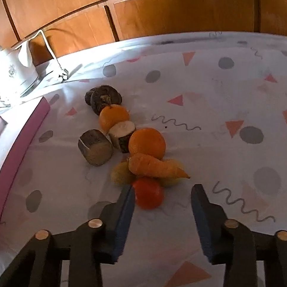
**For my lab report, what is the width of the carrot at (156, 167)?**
Best guess: 16 millimetres.

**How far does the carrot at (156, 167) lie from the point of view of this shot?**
Around 154 millimetres.

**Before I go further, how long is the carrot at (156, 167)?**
53 millimetres, roughly.

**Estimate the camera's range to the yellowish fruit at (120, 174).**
Its depth is about 170 millimetres.

